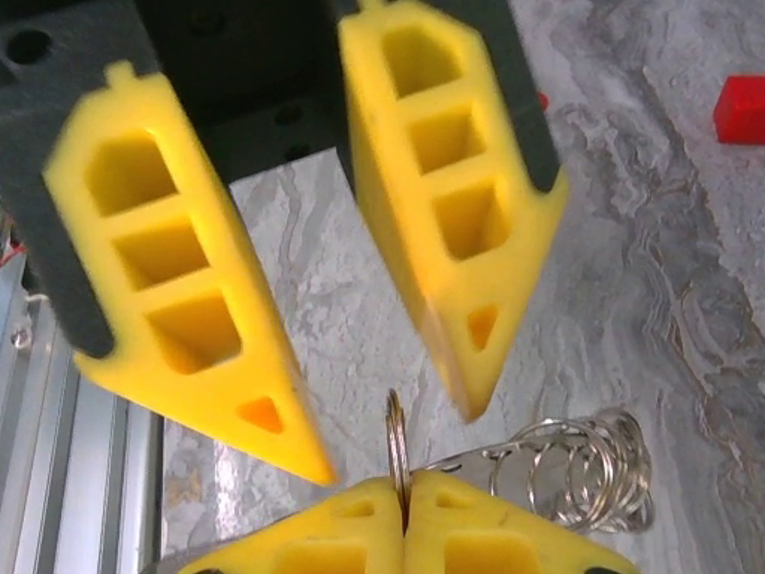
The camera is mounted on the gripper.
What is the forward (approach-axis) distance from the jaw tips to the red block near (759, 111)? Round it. about 11 in
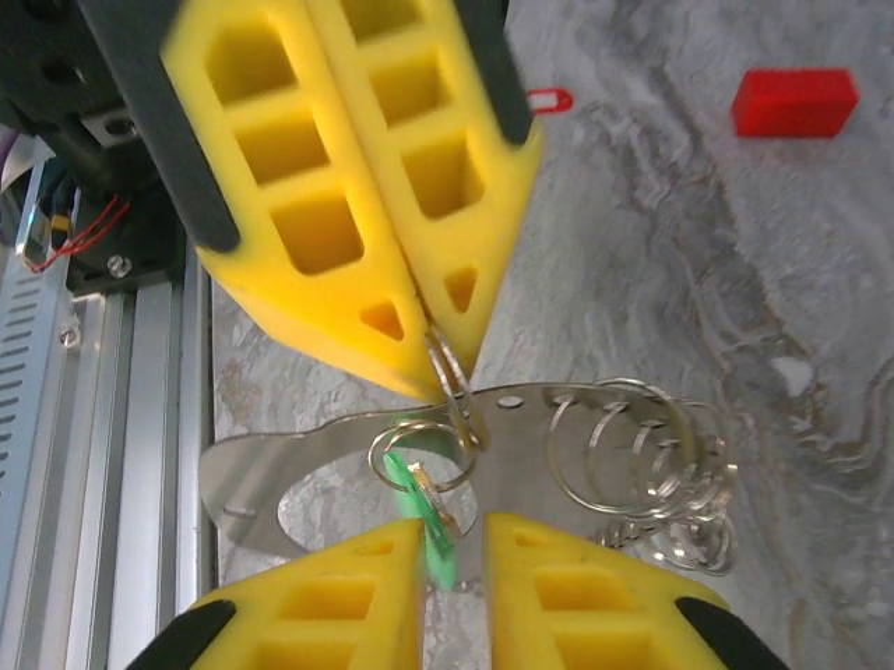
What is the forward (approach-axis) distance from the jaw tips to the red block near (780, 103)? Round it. about 11 in
